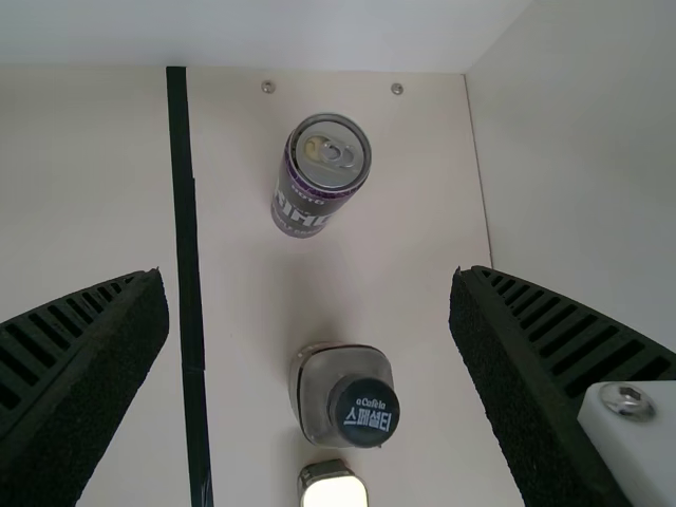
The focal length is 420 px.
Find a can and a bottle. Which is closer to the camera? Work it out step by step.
Can: pixel (324, 168), depth ≈ 26.6 cm
Bottle: pixel (341, 385), depth ≈ 24.1 cm
Depths: 24.1 < 26.6
Closer: bottle
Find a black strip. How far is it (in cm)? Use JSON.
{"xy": [176, 87], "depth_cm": 40.2}
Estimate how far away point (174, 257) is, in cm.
38.0
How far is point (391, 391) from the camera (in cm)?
24.0
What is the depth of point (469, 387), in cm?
42.4
